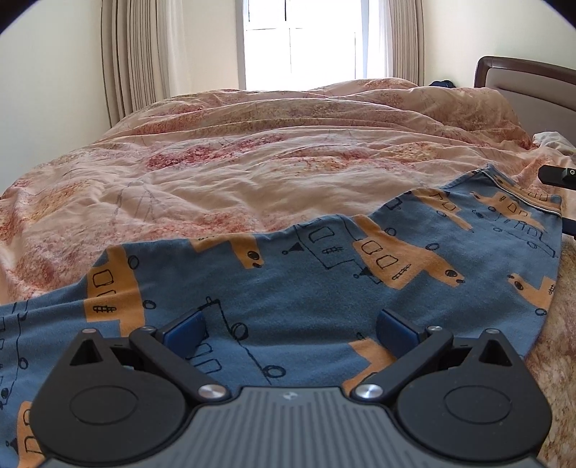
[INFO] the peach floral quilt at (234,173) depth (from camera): 0.325 metres.
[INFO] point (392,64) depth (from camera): 2.014 metres.
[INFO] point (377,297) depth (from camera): 0.145 metres.
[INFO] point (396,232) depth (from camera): 0.196 metres.
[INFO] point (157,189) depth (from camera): 0.309 metres.
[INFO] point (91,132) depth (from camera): 1.700 metres.
